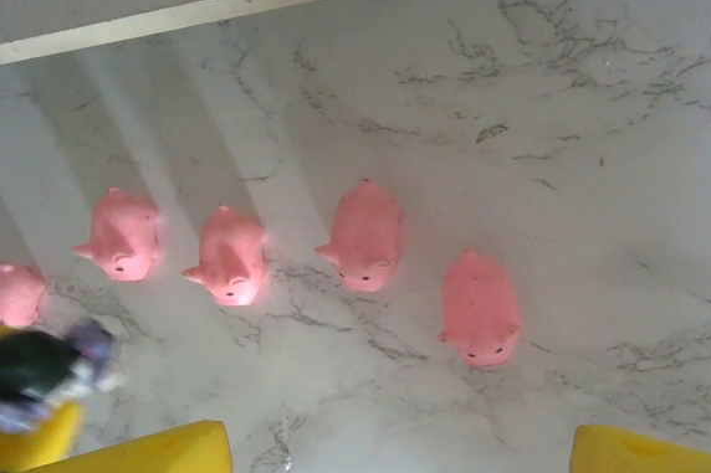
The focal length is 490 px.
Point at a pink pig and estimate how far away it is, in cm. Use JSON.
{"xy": [479, 299], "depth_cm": 19.5}
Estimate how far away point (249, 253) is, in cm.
23.2
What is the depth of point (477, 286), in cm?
19.5
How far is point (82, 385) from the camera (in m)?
0.195
